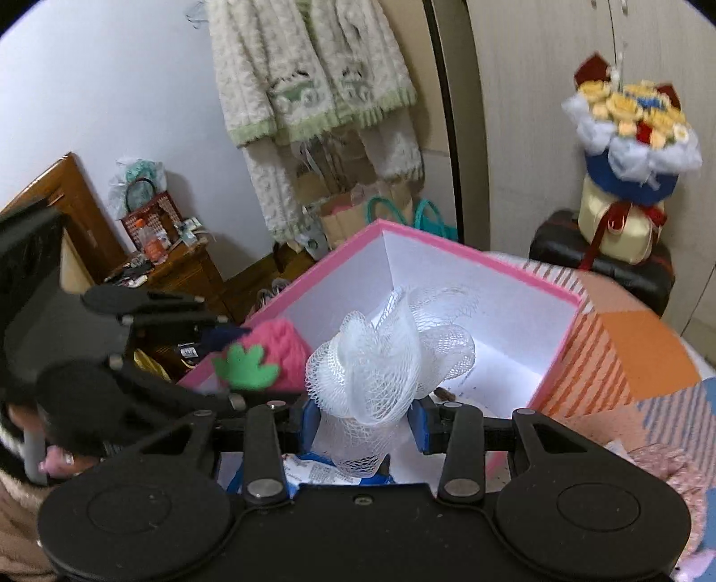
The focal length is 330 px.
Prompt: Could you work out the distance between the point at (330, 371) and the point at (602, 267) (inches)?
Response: 26.3 in

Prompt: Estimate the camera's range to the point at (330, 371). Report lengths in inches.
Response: 4.6 in

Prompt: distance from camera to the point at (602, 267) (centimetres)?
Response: 54.5 cm

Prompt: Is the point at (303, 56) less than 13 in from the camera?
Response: no

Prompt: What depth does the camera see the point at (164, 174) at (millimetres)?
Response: 1040 mm

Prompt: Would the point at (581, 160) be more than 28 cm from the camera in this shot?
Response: yes

